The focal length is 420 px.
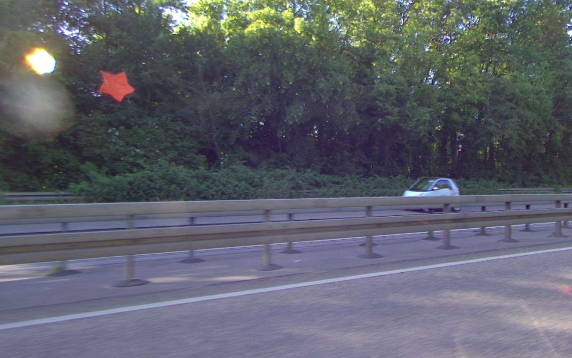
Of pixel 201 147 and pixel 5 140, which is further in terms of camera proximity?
pixel 201 147

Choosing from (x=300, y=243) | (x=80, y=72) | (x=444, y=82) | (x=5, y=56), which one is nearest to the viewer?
(x=300, y=243)

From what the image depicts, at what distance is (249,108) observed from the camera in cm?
2363

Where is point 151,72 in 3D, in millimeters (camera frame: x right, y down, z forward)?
(-7679, -5874, 24679)

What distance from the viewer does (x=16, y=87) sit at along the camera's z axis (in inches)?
712

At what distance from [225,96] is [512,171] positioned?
25967mm

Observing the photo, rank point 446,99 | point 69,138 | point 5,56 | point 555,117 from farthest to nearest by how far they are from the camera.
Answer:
1. point 555,117
2. point 446,99
3. point 69,138
4. point 5,56

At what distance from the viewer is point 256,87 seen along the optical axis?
77.9 ft

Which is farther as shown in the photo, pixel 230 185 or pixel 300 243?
pixel 230 185

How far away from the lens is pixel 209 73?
3449 centimetres

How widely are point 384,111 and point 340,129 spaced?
11.1ft

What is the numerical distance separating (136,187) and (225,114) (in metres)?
7.35

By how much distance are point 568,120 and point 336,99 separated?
2625cm

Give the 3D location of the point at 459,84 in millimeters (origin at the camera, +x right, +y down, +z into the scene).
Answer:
(14164, -7402, 33294)

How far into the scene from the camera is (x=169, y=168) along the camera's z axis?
756 inches

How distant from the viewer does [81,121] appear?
20.9 metres

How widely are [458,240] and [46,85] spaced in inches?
770

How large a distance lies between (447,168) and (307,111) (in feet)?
50.1

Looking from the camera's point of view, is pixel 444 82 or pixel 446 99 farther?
pixel 444 82

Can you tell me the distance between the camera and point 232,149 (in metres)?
24.1

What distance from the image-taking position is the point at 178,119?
885 inches

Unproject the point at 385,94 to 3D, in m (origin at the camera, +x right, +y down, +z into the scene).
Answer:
(6.27, -5.06, 25.96)

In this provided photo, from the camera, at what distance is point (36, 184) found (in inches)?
809
